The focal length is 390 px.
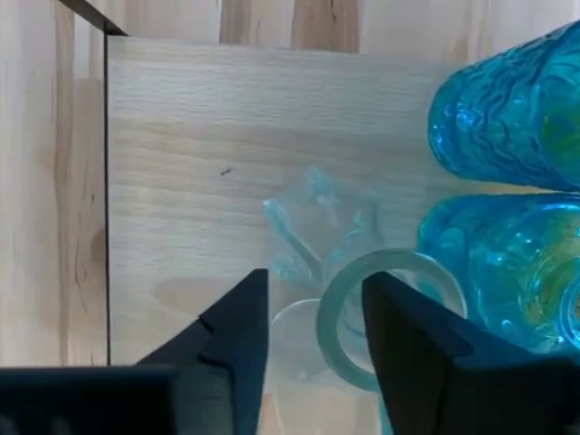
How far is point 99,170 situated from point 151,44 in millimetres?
94

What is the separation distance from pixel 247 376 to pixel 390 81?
0.184 metres

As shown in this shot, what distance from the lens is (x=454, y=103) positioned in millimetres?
189

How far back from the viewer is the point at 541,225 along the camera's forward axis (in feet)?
0.467

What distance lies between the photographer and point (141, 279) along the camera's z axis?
0.217 metres

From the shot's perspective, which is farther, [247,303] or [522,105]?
[522,105]

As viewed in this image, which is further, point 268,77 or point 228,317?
point 268,77

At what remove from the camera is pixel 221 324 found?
0.071 metres

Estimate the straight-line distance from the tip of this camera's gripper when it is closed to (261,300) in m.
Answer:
0.028

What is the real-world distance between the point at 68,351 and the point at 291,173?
0.202 metres

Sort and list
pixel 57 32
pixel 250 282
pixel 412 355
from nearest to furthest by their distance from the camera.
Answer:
pixel 412 355
pixel 250 282
pixel 57 32

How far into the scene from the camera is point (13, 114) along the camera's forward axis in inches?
9.41

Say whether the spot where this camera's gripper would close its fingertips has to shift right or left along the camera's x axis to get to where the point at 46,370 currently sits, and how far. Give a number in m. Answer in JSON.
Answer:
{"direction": "left", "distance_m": 0.030}

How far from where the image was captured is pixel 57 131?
9.57 inches

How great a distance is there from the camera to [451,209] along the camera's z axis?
7.71 inches

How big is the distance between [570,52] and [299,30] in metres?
0.157

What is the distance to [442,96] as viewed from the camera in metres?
0.203

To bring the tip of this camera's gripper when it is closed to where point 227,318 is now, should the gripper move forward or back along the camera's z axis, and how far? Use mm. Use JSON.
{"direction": "back", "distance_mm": 36}

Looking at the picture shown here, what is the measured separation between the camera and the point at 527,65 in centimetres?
14.2

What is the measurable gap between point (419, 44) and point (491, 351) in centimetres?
23.7

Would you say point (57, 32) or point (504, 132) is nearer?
point (504, 132)

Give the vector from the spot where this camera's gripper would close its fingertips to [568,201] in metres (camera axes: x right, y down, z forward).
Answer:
(0.095, -0.025, 0.037)

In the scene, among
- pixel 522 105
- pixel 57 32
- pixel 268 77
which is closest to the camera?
pixel 522 105

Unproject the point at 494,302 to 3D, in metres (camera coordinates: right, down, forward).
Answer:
(0.075, 0.031, 0.145)

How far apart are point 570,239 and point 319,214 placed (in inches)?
4.54

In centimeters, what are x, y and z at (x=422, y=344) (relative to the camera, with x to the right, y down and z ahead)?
(2.3, 2.2, 6.9)

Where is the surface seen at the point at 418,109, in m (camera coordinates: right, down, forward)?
(0.070, -0.059, 0.215)
